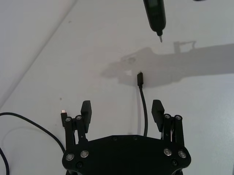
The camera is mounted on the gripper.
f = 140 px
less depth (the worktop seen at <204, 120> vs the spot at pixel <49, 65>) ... The worktop seen at <204, 120>.
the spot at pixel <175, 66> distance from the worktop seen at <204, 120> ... 12.1 centimetres.
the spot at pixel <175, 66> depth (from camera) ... 30.1 centimetres.
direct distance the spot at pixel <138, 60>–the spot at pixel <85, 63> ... 13.7 centimetres.
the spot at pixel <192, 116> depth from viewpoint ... 24.7 centimetres.
